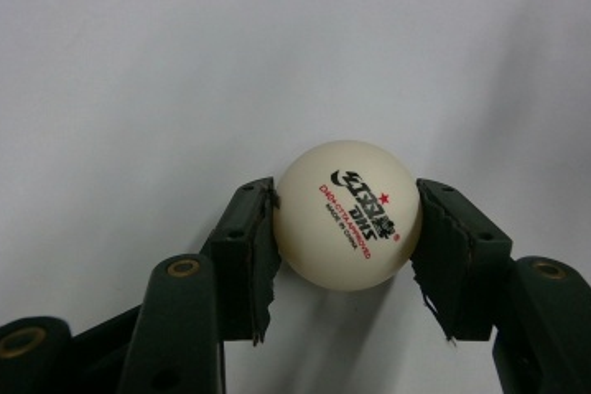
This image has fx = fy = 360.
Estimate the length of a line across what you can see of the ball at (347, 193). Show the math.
Actual span ~ 3.2 cm
Opposite edges: (347, 140), (347, 290)
Apparent span = 290 - 140 = 150 px
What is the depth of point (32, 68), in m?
0.126
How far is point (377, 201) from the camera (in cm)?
7.0
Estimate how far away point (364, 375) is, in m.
0.106
